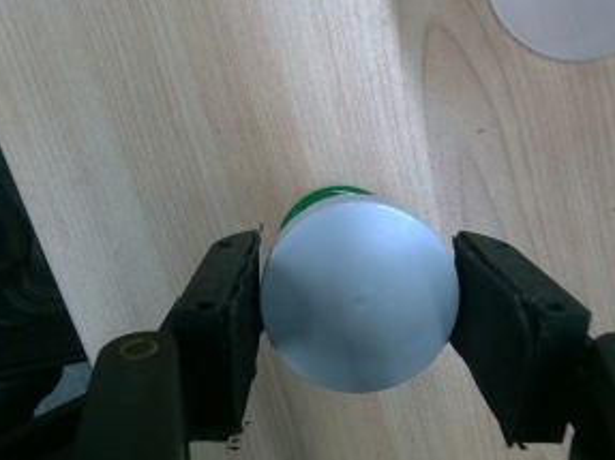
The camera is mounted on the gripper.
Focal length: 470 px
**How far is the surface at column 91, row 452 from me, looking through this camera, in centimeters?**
5 centimetres

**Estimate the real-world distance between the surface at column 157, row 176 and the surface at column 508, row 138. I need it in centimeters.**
11 centimetres

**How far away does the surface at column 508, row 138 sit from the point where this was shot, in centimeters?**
14 centimetres

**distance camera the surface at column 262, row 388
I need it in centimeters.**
16 centimetres

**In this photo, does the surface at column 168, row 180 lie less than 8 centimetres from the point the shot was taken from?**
no

